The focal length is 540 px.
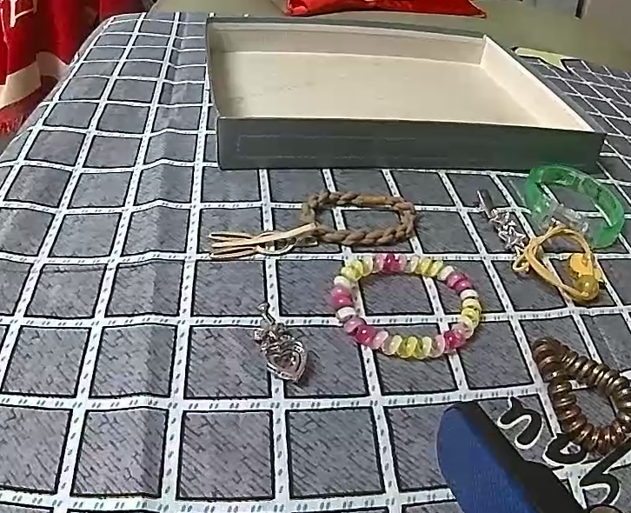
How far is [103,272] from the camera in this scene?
245 millimetres

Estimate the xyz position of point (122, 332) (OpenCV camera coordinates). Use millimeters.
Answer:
(-82, 33, 218)

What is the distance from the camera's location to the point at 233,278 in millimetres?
249

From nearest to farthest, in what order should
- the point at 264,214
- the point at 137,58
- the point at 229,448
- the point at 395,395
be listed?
1. the point at 229,448
2. the point at 395,395
3. the point at 264,214
4. the point at 137,58

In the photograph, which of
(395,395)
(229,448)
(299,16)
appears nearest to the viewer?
(229,448)

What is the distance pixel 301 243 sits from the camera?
275 mm

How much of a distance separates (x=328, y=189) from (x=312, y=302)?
93 mm

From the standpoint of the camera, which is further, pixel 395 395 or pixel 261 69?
pixel 261 69

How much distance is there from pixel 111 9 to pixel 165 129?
2.195 ft

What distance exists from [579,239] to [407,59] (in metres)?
0.288

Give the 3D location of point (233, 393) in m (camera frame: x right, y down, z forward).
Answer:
(-0.031, 0.054, 0.203)

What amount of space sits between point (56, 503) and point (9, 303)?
0.107 m

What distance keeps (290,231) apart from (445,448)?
6.86 inches

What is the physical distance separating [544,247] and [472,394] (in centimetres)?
12.4

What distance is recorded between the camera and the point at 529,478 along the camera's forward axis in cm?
8.4

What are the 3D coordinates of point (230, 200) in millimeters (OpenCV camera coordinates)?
(-47, -32, 298)

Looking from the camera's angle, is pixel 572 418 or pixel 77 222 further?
pixel 77 222

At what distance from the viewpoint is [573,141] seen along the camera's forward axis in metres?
0.355

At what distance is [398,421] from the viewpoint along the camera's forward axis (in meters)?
0.202

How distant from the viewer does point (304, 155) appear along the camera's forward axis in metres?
0.323

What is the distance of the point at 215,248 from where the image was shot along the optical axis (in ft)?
0.869

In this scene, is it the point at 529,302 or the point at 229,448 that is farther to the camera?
the point at 529,302

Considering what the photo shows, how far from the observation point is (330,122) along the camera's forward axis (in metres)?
0.310
